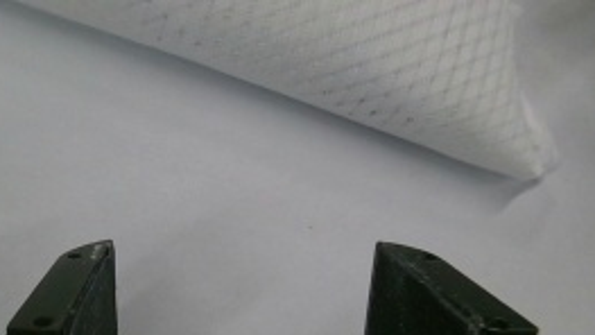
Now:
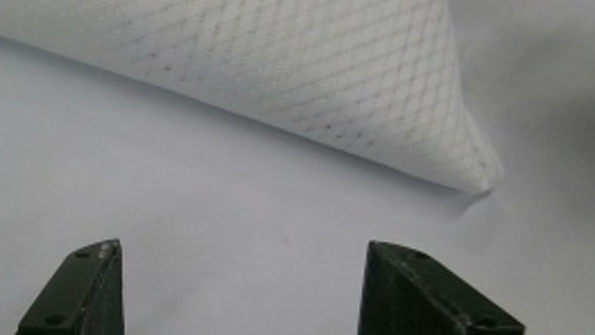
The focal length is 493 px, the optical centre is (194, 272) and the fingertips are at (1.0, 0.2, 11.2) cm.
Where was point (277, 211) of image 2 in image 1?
[302, 196]
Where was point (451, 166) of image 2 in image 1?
[500, 148]
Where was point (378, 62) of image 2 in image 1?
[422, 26]
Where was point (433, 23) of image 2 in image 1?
out of view
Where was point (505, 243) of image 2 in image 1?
[557, 235]
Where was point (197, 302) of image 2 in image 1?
[211, 295]
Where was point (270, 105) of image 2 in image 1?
[296, 75]
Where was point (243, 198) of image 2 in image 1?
[265, 180]
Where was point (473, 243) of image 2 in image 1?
[522, 234]
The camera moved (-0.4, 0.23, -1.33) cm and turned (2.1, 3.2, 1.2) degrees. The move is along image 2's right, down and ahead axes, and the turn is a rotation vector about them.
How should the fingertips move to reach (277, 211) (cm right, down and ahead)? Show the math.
Same point in image 1: (302, 196)
Lens distortion: small
With the camera's turn undone = (302, 196) rotated by (-2.1, -3.2, -1.2) degrees = (272, 213)
Parallax in x = 272 − 277 = -5 px, too small to triangulate
Estimated depth ≈ 18.1 cm
Right of the camera = (x − centre x) × depth / focal length = (277 − 194) × 18.1 / 493 = 3.0 cm
Down from the camera = (y − centre y) × depth / focal length = (211 − 272) × 18.1 / 493 = -2.2 cm
Offset = (right, down, depth) − fingertips = (3.0, -2.2, 18.1) − (1.0, 0.2, 11.2) = (2.0, -2.4, 6.9) cm
Between the fingers? no
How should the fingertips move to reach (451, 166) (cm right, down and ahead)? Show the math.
Same point in image 1: (500, 148)
Lens distortion: small
With the camera's turn undone = (500, 148) rotated by (-2.1, -3.2, -1.2) degrees = (458, 165)
Parallax in x = 458 − 451 = 7 px, too small to triangulate
Estimated depth ≈ 19.8 cm
Right of the camera = (x − centre x) × depth / focal length = (451 − 194) × 19.8 / 493 = 10.3 cm
Down from the camera = (y − centre y) × depth / focal length = (166 − 272) × 19.8 / 493 = -4.3 cm
Offset = (right, down, depth) − fingertips = (10.3, -4.3, 19.8) − (1.0, 0.2, 11.2) = (9.3, -4.5, 8.6) cm
Between the fingers? no
